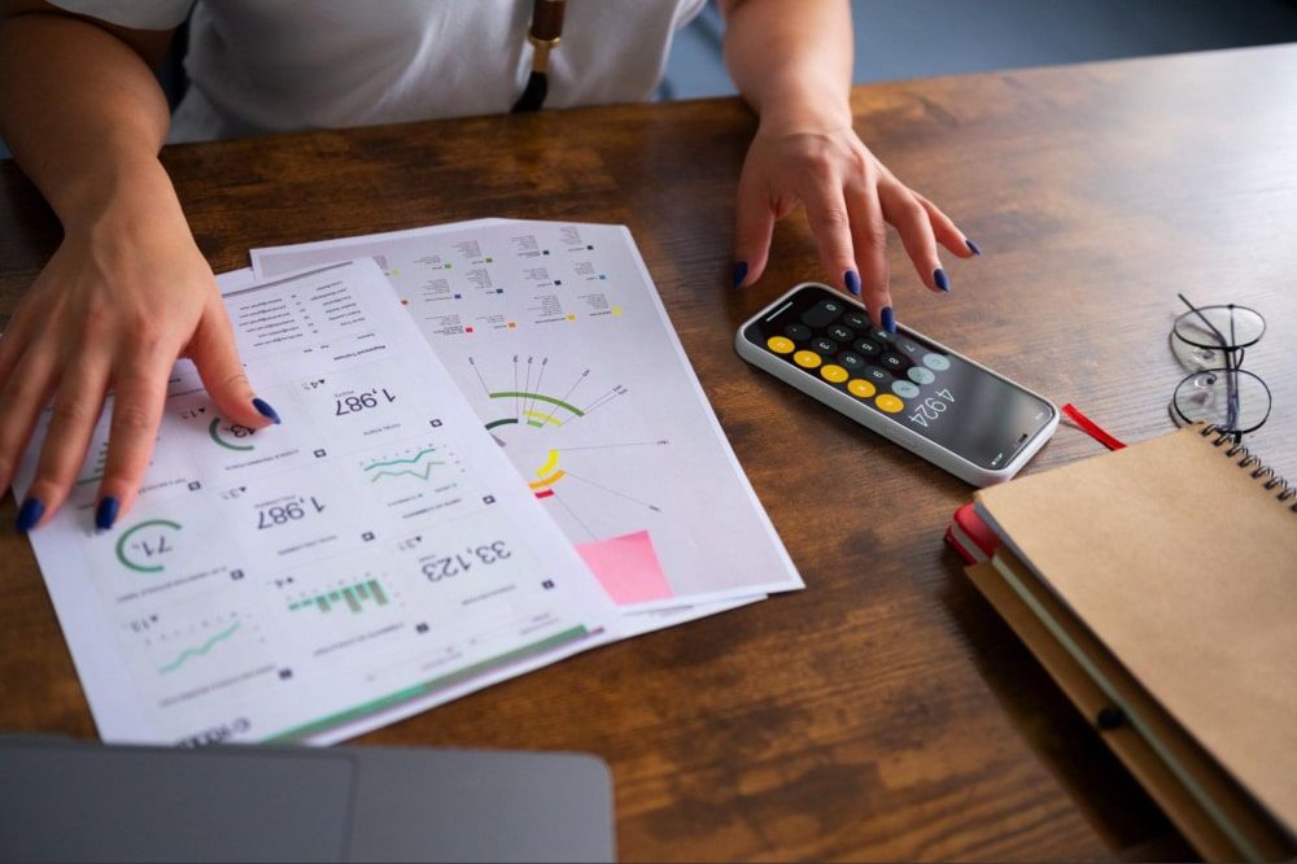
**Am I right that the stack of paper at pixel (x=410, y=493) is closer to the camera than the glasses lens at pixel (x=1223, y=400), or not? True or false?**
True

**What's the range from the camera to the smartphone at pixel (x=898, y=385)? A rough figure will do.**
About 72 cm

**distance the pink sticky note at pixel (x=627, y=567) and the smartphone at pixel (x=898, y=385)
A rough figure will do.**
About 16 cm

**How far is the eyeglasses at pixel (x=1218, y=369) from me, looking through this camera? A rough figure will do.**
About 77 cm

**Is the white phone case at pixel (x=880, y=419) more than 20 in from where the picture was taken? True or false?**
True

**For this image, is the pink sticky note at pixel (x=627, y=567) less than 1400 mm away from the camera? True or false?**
True

